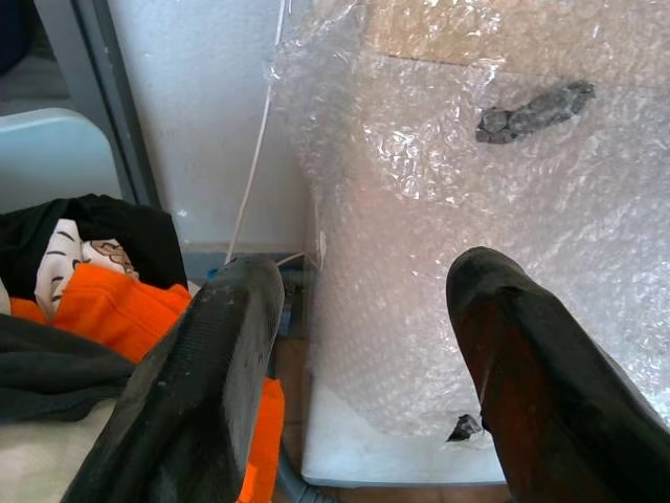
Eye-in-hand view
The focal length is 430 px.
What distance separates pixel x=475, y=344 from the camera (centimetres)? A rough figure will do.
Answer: It's 9 centimetres away.
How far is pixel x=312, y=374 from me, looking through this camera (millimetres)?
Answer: It's roughly 403 millimetres from the lens.
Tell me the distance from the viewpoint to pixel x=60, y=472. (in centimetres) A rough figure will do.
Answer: The depth is 16 centimetres.
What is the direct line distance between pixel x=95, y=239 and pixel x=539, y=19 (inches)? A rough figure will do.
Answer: It's about 11 inches.
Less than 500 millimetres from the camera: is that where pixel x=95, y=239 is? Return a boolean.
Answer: True
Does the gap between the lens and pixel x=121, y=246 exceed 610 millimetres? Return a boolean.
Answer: False
